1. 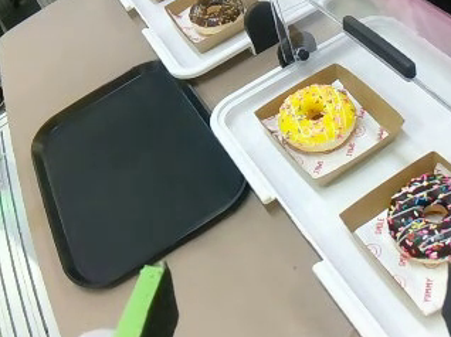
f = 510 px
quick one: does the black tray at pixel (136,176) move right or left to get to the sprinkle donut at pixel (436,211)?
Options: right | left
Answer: right
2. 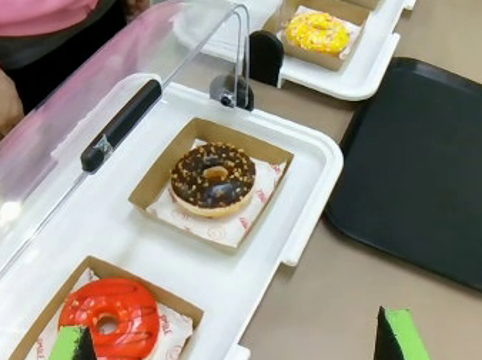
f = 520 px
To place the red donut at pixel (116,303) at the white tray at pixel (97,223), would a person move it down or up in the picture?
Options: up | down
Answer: up
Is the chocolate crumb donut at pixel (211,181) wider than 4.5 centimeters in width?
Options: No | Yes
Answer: Yes
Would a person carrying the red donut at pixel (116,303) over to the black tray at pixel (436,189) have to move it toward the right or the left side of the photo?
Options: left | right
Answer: right
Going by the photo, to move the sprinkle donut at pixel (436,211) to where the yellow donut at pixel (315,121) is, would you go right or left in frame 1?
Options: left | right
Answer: left
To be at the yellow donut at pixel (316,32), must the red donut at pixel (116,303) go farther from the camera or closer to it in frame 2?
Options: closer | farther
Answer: farther
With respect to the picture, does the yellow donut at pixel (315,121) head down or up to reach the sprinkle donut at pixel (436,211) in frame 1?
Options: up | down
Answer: down
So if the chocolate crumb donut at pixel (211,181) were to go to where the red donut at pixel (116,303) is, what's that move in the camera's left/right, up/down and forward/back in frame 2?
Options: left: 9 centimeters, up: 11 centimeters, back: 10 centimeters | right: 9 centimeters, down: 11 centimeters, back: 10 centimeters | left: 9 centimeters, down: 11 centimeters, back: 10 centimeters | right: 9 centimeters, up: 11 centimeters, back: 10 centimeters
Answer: left: 9 centimeters, down: 11 centimeters, back: 10 centimeters
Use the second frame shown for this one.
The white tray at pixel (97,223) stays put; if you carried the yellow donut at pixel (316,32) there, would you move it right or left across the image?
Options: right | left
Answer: left
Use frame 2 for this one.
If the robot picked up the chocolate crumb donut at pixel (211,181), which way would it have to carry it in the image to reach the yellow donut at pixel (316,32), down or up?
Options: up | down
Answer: up
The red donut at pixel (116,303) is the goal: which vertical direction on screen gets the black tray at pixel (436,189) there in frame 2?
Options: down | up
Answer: down
